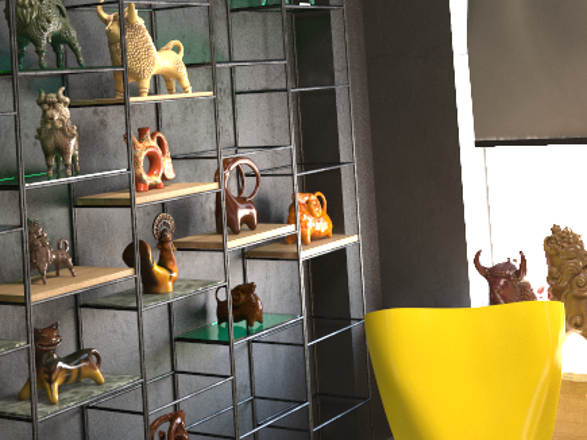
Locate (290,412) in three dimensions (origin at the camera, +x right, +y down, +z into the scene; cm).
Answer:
(-1, 73, 475)

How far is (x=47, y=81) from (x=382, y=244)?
2080 millimetres

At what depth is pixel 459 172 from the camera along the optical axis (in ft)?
17.3

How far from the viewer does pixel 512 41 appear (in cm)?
505

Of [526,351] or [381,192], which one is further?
[381,192]

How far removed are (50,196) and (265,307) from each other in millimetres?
1369

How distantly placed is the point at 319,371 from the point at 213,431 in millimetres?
803

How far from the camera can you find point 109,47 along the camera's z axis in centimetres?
402

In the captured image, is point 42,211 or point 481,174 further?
point 481,174

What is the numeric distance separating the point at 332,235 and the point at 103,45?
152 centimetres

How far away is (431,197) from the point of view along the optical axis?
537 centimetres

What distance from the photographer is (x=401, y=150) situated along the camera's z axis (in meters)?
5.41

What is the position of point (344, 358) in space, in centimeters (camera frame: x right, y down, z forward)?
(22, 59, 537)

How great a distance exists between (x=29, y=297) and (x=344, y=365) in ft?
6.99

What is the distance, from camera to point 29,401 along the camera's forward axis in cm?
375

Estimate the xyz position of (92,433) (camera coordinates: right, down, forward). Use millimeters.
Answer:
(-681, 713, 4186)

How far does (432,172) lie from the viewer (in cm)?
534

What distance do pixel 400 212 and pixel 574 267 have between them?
4.03ft

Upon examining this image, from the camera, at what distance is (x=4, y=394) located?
3834mm

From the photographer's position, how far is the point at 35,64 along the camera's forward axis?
12.8 feet

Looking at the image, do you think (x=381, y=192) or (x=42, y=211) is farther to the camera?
(x=381, y=192)

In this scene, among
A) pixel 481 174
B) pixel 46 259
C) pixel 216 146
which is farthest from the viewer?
pixel 481 174

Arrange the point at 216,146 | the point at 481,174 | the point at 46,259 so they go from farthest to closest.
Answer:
1. the point at 481,174
2. the point at 216,146
3. the point at 46,259
